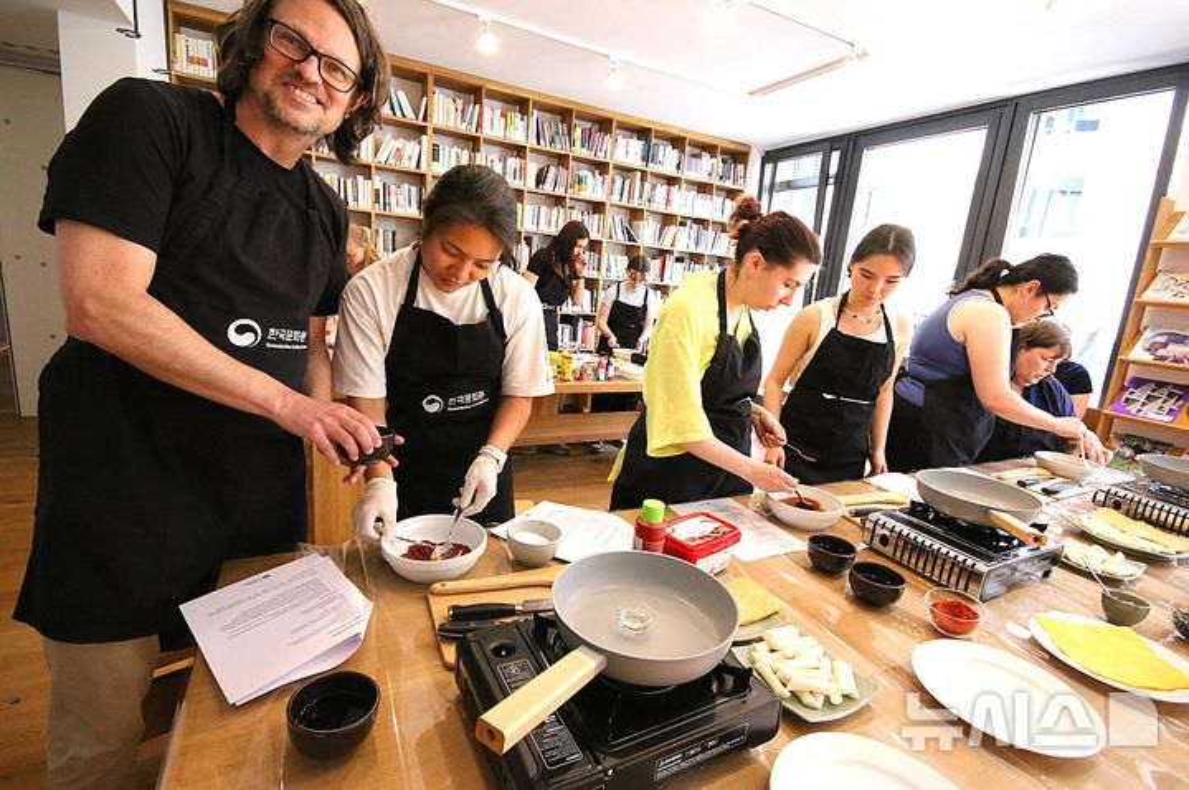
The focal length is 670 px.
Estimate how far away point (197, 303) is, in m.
1.033
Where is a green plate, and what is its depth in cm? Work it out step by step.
Location: (828, 708)
Opposite edges: (732, 651), (866, 706)
Apparent span = sqrt((866 - 732)^2 + (706 - 651)^2) = 145 px
True span ≈ 18.1 cm
Depth = focal length * true span / apparent span = 670 * 18.1 / 145 = 83.6 cm
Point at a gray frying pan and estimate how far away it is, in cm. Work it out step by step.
Location: (621, 635)
Opposite edges: (476, 724), (714, 579)
Apparent span = sqrt((714 - 476)^2 + (724 - 579)^2) = 279 px
True span ≈ 33.1 cm
Depth = focal length * true span / apparent span = 670 * 33.1 / 279 = 79.5 cm
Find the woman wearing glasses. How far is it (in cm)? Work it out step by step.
Location: (976, 367)
Opposite edges: (909, 470), (1046, 255)
Apparent span = sqrt((1046 - 909)^2 + (470 - 255)^2) = 255 px
True span ≈ 80.3 cm
Depth = focal length * true span / apparent span = 670 * 80.3 / 255 = 211.0 cm
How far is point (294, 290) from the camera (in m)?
1.159
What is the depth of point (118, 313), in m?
0.890
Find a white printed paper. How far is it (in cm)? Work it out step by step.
Location: (278, 627)
Opposite edges: (202, 651), (365, 597)
Apparent span = sqrt((365 - 202)^2 + (651 - 597)^2) = 172 px
True span ≈ 23.1 cm
Depth = focal length * true span / apparent span = 670 * 23.1 / 172 = 90.0 cm
